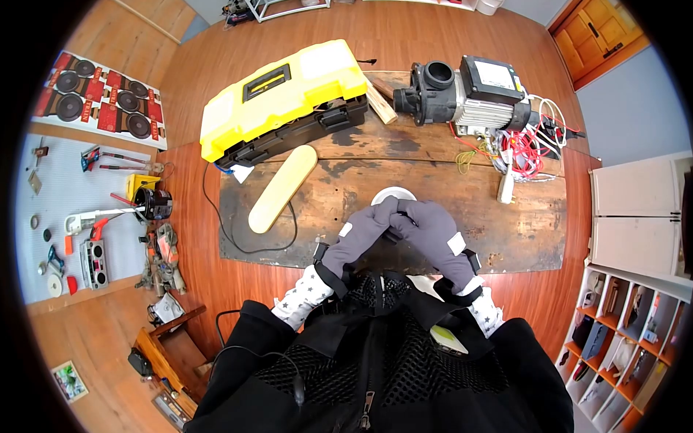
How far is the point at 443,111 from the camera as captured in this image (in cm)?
40.1

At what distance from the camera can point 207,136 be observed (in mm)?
420

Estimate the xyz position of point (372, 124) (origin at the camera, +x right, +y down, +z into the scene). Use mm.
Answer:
(71, -257, 585)

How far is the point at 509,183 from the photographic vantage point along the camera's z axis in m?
0.487

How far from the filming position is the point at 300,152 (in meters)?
0.603

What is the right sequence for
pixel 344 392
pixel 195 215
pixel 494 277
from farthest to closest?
1. pixel 195 215
2. pixel 494 277
3. pixel 344 392

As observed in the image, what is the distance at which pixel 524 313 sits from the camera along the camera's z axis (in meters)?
1.327

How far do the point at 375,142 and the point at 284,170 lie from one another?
265mm

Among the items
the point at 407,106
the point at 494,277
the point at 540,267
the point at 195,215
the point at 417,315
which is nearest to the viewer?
the point at 417,315

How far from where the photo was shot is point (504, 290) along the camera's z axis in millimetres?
1289

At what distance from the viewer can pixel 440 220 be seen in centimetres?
34.9

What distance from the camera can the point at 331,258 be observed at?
386 mm

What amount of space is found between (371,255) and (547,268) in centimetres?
61.0

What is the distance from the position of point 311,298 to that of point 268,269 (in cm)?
125.0

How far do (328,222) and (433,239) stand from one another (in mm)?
321

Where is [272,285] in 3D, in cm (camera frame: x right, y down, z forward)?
(-52.6, 48.3, 146.5)

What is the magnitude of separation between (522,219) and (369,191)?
1.565ft

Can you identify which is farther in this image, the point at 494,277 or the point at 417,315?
the point at 494,277

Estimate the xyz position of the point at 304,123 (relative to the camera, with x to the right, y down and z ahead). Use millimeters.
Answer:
(-93, -205, 461)

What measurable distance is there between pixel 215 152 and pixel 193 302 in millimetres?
1863

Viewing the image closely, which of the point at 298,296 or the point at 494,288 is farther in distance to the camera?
the point at 494,288

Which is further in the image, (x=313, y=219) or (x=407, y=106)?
(x=313, y=219)

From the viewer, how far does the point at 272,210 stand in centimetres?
61.5
